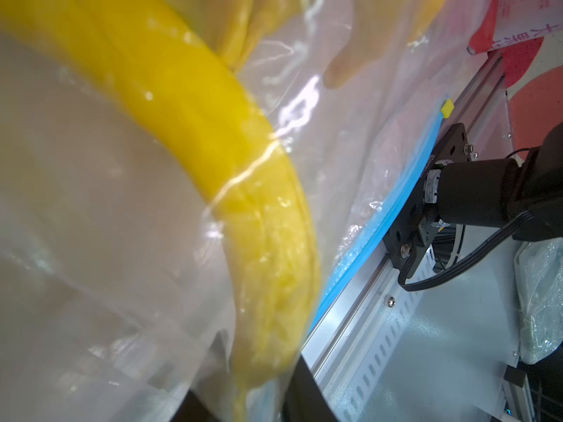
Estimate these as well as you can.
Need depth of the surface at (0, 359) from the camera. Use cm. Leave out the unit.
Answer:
8.3
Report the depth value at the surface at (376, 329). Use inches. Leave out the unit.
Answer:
9.8
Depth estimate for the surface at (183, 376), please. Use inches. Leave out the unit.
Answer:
5.2
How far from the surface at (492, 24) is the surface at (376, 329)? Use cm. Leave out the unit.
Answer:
35.0
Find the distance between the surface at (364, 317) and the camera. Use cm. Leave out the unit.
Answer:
23.6
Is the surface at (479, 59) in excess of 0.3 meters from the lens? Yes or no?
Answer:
yes
